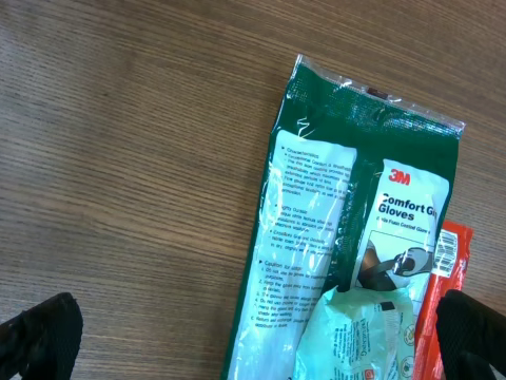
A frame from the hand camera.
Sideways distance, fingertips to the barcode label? 13.0 cm right
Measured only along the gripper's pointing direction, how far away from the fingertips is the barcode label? 12.8 cm
